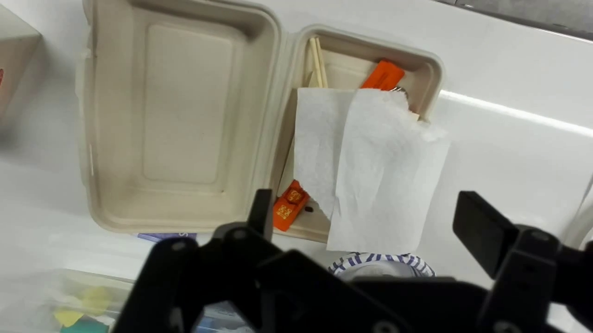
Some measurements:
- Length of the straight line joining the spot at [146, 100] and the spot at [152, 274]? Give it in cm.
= 28.9
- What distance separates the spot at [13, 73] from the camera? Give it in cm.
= 33.4
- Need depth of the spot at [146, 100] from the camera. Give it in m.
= 0.342
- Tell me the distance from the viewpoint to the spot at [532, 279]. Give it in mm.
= 87
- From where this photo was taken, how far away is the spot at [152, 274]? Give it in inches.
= 3.7
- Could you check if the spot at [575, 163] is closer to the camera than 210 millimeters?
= No.
